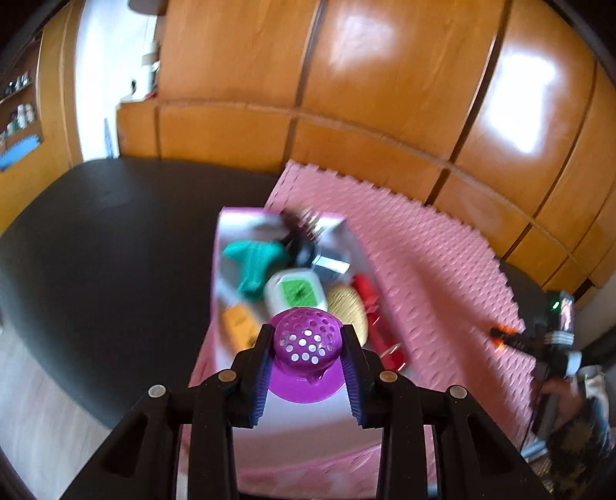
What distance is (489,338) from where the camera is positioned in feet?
0.98

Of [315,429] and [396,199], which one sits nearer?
[315,429]

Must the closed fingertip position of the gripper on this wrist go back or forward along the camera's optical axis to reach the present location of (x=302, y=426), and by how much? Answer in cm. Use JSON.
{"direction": "forward", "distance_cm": 4.6}

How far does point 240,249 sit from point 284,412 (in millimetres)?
177

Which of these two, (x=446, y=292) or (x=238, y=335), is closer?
(x=238, y=335)

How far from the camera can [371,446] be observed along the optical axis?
17.2cm

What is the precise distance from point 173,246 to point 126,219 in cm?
14.7

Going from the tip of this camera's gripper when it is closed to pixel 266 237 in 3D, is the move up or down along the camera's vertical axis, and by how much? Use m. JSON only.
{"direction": "up", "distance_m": 0.077}

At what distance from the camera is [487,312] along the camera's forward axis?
342 millimetres

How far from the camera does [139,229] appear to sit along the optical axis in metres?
0.33

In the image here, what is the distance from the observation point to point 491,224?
0.54 metres

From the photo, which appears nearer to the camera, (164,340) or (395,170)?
(164,340)

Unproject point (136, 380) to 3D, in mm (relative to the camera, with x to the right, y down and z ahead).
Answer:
(-181, 120, 183)

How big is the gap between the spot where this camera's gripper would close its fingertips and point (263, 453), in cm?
12.8

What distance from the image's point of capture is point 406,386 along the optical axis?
2.66 inches

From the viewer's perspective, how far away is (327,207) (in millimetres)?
421

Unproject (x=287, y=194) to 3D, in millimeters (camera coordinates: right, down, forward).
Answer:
(-35, -135, 418)

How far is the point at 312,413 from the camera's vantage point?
0.614ft

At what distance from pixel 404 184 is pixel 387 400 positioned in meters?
0.57

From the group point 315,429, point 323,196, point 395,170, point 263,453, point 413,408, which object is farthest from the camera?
point 395,170

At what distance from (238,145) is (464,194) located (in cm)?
59.6

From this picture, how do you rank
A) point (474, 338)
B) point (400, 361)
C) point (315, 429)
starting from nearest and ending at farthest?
1. point (315, 429)
2. point (400, 361)
3. point (474, 338)

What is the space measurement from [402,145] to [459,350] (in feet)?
1.45

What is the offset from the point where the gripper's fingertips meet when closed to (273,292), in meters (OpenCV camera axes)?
(-0.030, -0.012, 0.087)

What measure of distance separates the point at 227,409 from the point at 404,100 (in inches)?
22.18

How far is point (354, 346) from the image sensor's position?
96mm

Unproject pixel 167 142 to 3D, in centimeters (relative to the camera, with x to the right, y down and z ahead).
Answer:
(-38.9, -35.1, 51.0)
